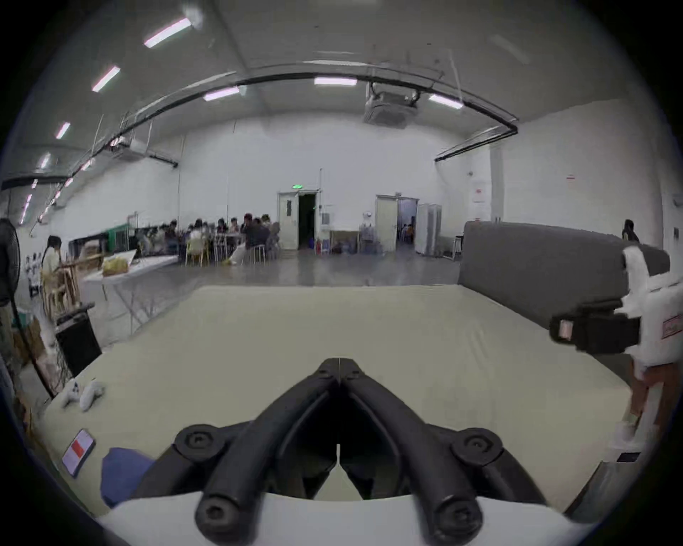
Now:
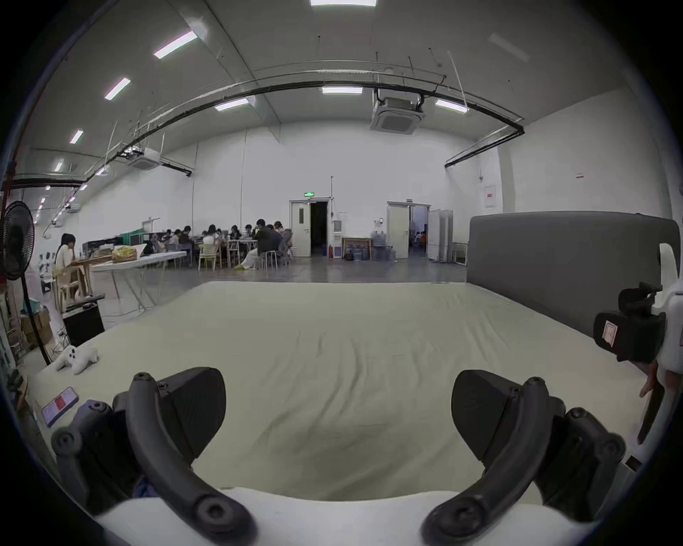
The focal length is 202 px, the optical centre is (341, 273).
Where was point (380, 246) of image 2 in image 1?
[368, 239]
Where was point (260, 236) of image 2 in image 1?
[247, 231]
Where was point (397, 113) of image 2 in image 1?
[391, 108]
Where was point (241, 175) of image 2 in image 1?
[228, 167]
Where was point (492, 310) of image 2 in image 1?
[485, 318]
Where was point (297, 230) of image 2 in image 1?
[285, 223]
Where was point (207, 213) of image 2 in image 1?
[193, 206]
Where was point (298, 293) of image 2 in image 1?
[295, 300]
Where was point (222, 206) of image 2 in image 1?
[209, 199]
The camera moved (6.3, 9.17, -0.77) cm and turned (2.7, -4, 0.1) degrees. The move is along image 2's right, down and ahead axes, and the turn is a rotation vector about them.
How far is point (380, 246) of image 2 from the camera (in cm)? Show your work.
Match in image 1: (368, 239)
Lens distortion: small
Without the rotation = (368, 239) rotated by (-2.7, 4, -0.1) degrees = (382, 248)
Disparity in x = 382 - 380 = 2 px, too small to triangulate
Estimated depth ~ 660.4 cm
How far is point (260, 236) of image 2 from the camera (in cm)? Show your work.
Match in image 1: (247, 231)
Lens distortion: too large to triangulate
Estimated depth ~ 456.4 cm
